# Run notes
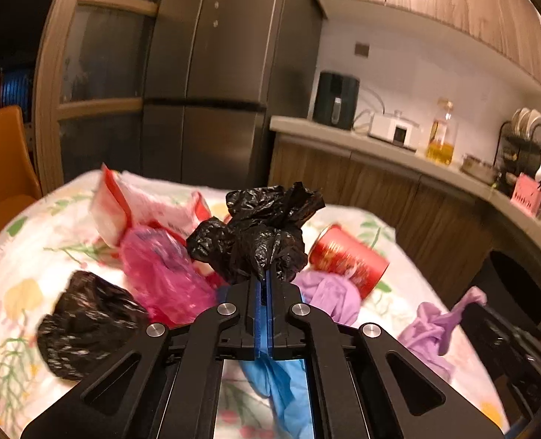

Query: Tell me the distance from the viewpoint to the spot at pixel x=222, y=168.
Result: 89.5 cm.
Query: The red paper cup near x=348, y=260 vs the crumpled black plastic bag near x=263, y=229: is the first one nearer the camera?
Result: No.
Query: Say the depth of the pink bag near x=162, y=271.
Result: 13.8 cm.
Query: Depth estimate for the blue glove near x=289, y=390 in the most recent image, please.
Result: 12.0 cm.
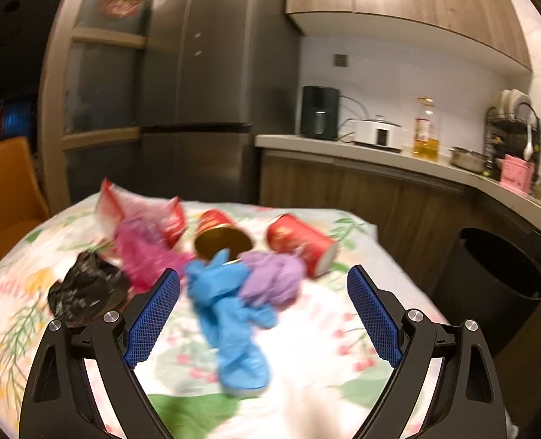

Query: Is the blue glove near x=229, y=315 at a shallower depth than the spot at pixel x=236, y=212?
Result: Yes.
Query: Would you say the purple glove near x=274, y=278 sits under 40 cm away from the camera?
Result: Yes.
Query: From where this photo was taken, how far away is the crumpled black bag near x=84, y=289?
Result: 15.6 cm.
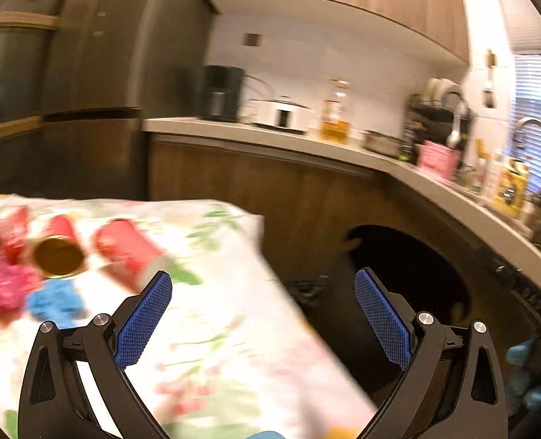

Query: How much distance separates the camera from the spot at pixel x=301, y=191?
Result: 85.6 cm.
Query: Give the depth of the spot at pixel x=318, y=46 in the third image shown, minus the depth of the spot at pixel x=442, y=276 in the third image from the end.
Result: 24.6 cm.
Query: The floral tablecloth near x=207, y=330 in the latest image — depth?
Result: 20.8 cm.
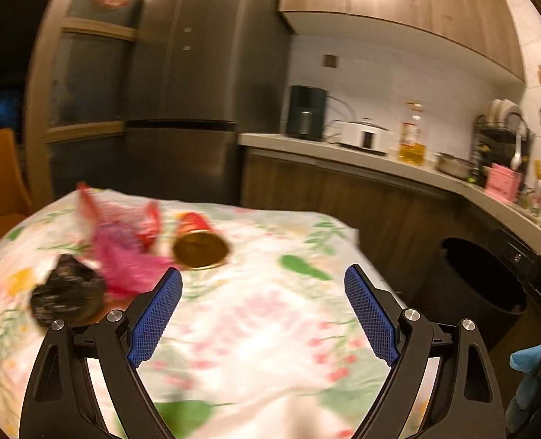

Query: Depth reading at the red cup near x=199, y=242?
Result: 29.0 cm.
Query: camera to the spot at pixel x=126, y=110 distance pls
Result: 97.2 cm.
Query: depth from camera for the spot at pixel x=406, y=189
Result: 78.1 cm.
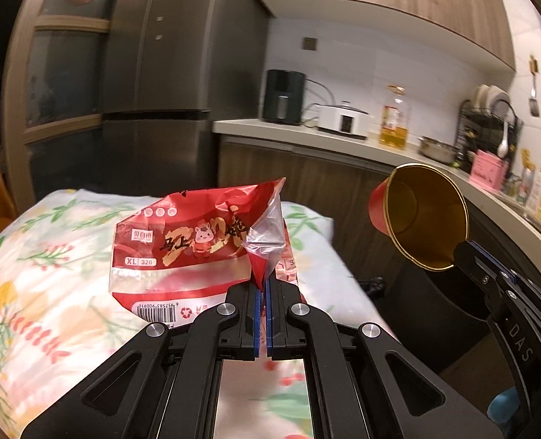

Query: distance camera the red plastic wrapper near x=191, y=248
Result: 13.5 cm.
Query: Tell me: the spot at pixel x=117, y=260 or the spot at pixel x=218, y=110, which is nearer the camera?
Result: The spot at pixel x=117, y=260.
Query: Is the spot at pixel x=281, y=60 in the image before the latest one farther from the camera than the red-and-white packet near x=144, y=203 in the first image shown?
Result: Yes.
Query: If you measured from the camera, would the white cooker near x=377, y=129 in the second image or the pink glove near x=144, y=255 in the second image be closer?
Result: The pink glove.
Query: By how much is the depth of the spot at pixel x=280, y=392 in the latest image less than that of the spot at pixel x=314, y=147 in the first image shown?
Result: 67.9 cm.
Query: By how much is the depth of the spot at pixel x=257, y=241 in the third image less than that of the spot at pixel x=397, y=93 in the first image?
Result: 51.7 cm.
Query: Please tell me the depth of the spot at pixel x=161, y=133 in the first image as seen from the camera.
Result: 96.3 cm.
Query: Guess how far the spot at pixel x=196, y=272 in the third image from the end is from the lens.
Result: 29.4 cm.
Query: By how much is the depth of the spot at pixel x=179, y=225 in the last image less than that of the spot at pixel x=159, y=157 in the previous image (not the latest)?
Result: 83.9 cm.
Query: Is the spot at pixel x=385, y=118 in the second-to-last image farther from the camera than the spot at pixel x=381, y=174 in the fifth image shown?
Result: Yes.
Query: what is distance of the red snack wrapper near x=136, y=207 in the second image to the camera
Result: 25.6 cm.
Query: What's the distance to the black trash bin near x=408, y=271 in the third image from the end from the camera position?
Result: 35.4 cm.
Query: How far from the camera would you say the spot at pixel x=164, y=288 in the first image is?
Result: 14.0 cm.
